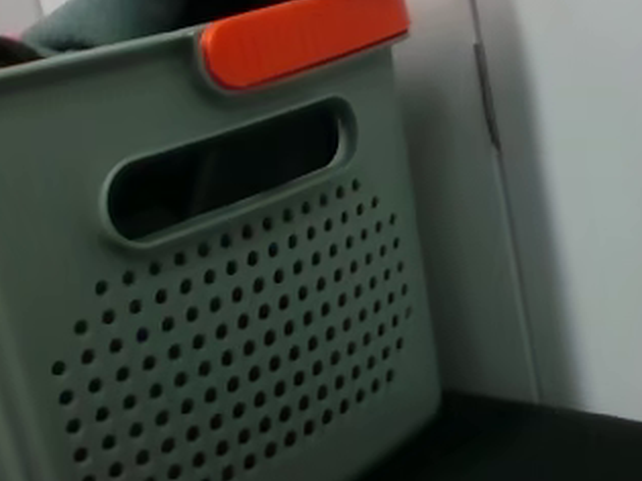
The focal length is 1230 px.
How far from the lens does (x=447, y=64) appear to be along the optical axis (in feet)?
2.05

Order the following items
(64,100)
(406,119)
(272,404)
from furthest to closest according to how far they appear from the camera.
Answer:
(406,119)
(272,404)
(64,100)

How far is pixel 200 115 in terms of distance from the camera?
1.548 feet

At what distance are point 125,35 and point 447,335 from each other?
282 mm

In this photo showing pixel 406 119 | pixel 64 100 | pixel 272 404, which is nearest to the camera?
pixel 64 100

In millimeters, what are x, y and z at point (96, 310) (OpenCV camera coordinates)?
(-82, 26, 455)

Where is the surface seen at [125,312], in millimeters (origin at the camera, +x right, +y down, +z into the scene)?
(-73, 27, 465)

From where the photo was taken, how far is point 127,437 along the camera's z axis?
474 millimetres

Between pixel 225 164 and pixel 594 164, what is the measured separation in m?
0.19

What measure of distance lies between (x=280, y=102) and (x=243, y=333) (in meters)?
0.10

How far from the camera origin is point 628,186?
1.875 ft

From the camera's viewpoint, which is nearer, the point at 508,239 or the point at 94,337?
the point at 94,337

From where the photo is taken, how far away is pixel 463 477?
58.4 centimetres

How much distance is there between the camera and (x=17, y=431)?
0.44 metres

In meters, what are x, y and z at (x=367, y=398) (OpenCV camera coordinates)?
(0.022, 0.075, 0.583)

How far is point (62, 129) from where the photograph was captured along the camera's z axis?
1.419 ft

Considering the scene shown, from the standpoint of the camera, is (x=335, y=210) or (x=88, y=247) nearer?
(x=88, y=247)

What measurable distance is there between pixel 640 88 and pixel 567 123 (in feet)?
0.14

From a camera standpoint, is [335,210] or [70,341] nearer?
[70,341]

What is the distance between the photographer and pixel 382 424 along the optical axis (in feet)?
1.95

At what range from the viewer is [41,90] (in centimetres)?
42.3

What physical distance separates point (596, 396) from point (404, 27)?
0.22 m

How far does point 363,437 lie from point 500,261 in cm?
12.4
